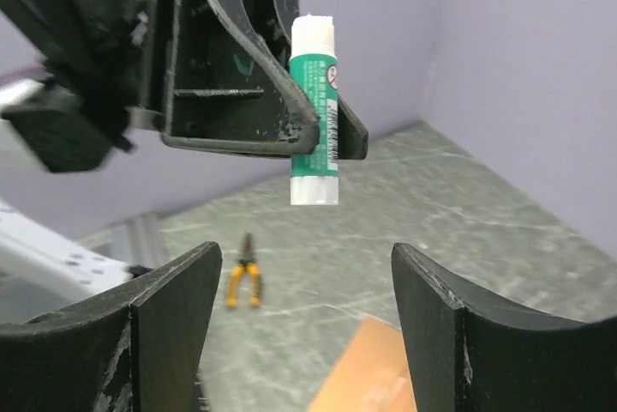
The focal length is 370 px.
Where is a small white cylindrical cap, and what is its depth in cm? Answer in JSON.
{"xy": [312, 29], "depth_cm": 14.7}
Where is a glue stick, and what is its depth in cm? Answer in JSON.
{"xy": [314, 167], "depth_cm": 14.6}
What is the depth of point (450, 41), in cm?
83.4
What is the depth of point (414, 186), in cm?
81.2
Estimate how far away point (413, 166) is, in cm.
86.0
